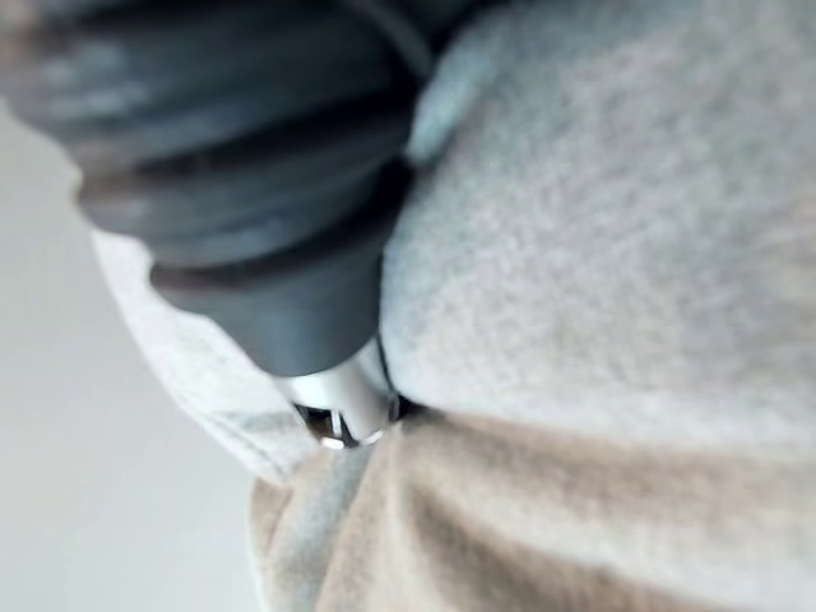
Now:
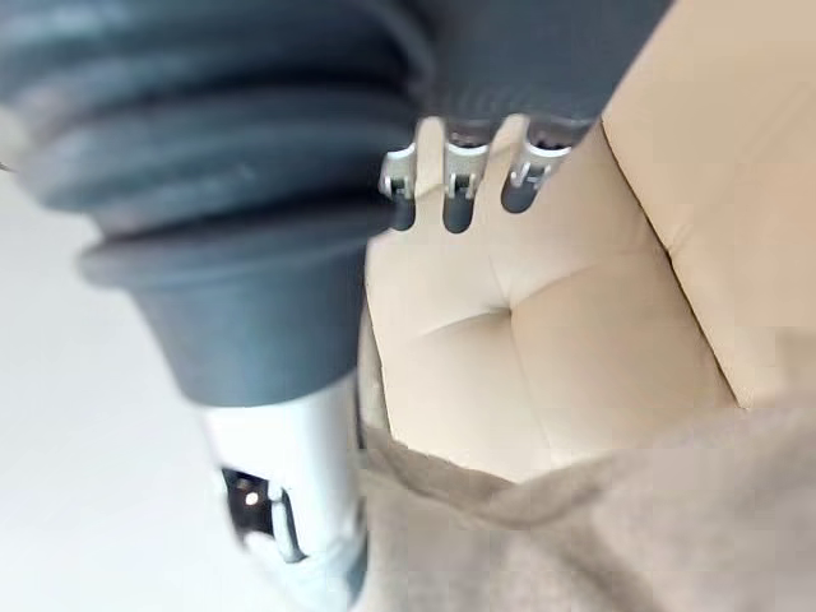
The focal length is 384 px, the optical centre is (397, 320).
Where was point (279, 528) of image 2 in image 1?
moved
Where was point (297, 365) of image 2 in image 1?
moved
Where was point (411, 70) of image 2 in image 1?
on the gripper
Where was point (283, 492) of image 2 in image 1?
moved
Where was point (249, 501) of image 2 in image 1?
moved
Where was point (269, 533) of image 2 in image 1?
moved
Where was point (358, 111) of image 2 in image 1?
on the gripper
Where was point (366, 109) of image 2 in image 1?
on the gripper
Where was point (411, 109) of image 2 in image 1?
on the gripper
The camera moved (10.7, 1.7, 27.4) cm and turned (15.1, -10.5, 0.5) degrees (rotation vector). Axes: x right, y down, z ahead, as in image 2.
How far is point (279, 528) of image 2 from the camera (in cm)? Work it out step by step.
In image 1: it moved, so can't triangulate
Estimated depth ≈ 7.3 cm
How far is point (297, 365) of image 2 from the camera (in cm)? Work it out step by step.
In image 1: it moved, so can't triangulate
Estimated depth ≈ 6.4 cm
